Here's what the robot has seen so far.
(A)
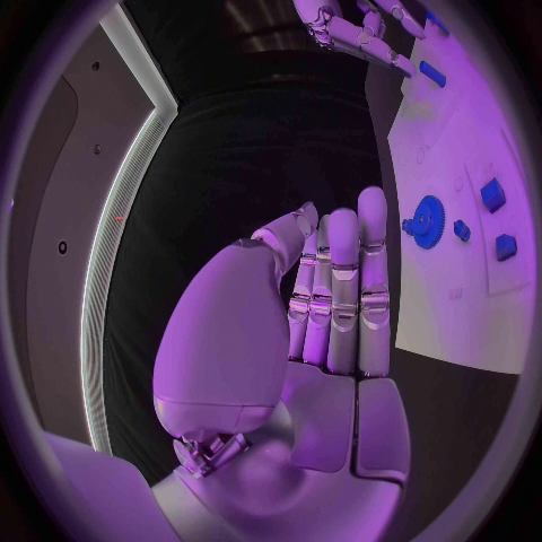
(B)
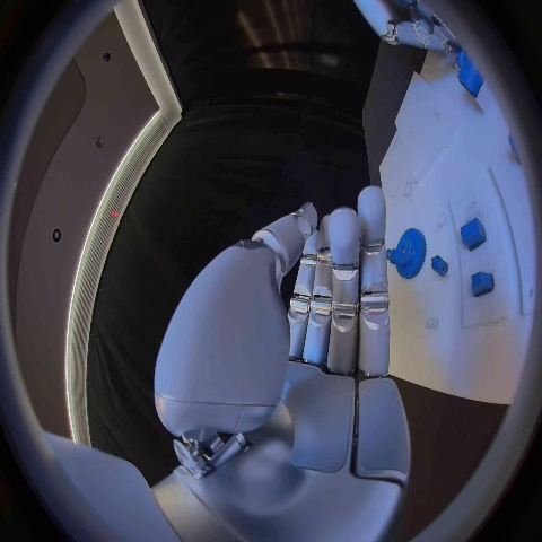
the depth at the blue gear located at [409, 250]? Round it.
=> roughly 16 cm
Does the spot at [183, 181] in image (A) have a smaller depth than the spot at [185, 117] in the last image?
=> yes
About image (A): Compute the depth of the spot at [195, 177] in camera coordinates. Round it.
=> roughly 91 cm
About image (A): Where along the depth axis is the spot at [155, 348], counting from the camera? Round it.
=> roughly 78 cm
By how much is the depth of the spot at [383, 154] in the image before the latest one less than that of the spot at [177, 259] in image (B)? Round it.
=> 51 cm
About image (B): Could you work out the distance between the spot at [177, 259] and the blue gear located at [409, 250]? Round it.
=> roughly 98 cm
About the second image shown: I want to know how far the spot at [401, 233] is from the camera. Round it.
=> roughly 20 cm
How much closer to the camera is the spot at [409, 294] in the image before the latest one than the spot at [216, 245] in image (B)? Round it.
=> 57 cm
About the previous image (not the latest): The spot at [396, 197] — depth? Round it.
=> roughly 24 cm
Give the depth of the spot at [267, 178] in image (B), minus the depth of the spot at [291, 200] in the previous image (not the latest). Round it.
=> 12 cm
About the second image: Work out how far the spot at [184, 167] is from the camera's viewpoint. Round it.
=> roughly 103 cm
